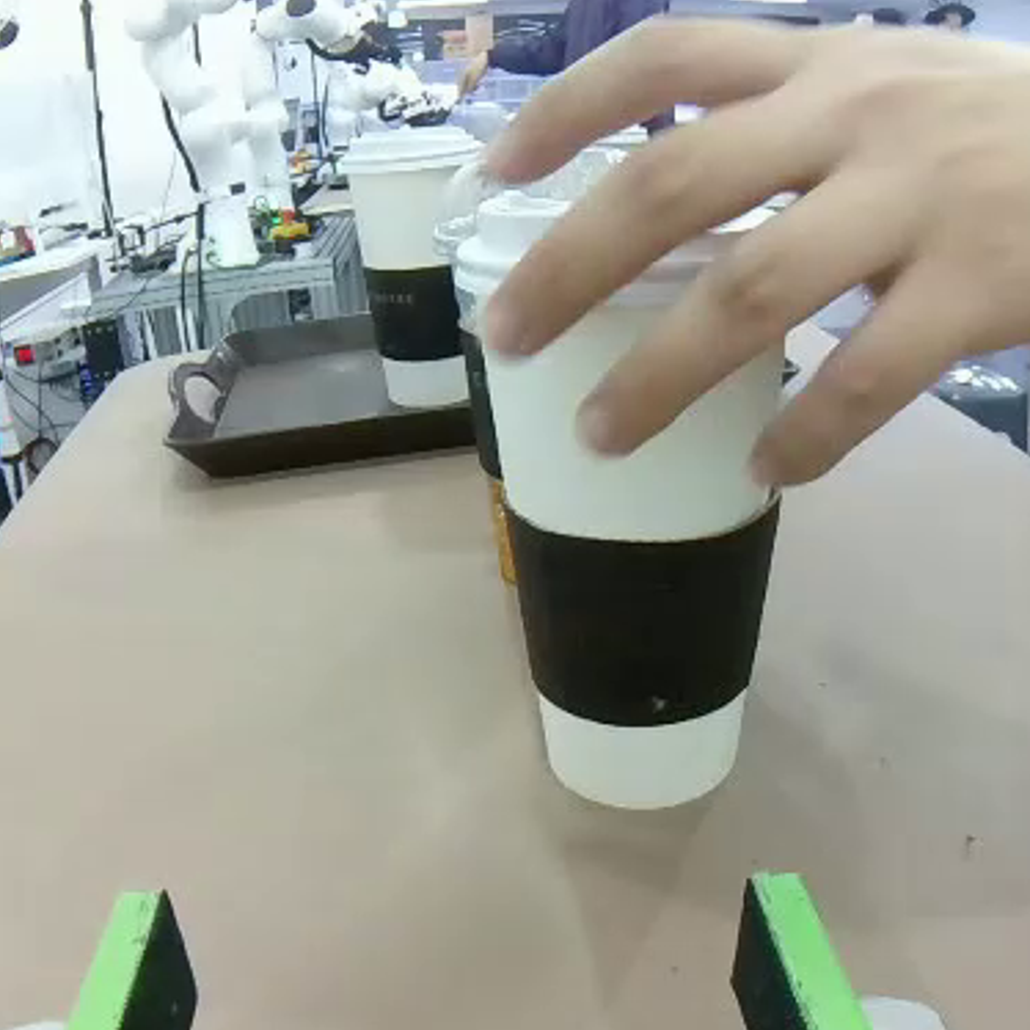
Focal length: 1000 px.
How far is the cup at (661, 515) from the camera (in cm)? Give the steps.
True size ≈ 7.1 cm
Endpoints: (509, 532), (775, 503)
Size in the image = √((775 − 509)² + (532 − 503)²) = 268 px
Distance = focal length × true size ÷ size in the image = 1000 × 7.1 ÷ 268 = 26.5 cm
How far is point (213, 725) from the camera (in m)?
0.341
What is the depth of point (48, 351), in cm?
275.4
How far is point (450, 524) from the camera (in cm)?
48.2
